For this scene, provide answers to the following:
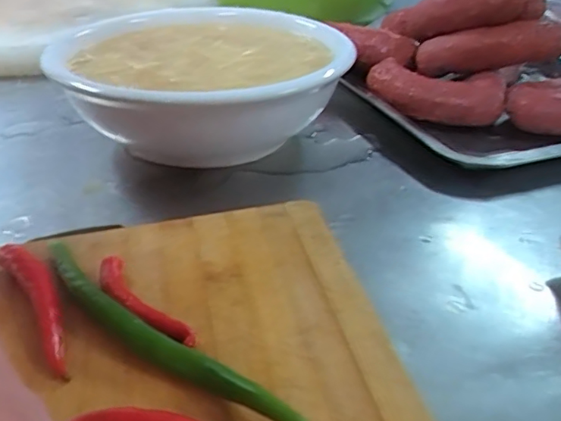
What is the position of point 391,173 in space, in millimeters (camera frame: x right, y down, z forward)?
(86, -29, 428)

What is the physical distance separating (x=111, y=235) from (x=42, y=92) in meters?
0.330

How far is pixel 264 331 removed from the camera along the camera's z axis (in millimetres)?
247

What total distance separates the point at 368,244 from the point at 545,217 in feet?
0.405

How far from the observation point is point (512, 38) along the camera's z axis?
1.599ft

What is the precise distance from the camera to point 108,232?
31.9 cm

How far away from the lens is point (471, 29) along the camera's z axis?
1.638 feet

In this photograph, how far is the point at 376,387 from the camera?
220mm

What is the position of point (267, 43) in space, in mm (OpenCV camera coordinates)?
(-11, -146, 485)

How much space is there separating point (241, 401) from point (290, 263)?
9.5cm

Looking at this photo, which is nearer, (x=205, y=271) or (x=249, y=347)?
(x=249, y=347)

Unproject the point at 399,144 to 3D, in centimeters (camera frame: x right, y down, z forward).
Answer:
(9.8, -5.5, 45.8)

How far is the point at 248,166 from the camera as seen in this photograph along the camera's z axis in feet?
1.427

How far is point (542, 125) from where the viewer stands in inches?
18.40

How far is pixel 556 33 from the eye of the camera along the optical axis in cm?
48.6

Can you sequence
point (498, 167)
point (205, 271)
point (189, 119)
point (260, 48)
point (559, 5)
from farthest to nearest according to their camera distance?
point (559, 5) > point (260, 48) > point (498, 167) > point (189, 119) > point (205, 271)

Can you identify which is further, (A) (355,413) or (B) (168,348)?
(B) (168,348)

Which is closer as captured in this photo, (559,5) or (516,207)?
(516,207)

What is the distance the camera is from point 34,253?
11.44 inches

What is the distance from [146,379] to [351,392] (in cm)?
8.5

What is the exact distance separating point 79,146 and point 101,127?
0.237 ft

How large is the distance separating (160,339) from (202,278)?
52 mm

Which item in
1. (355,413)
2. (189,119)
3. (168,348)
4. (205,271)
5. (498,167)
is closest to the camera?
(355,413)
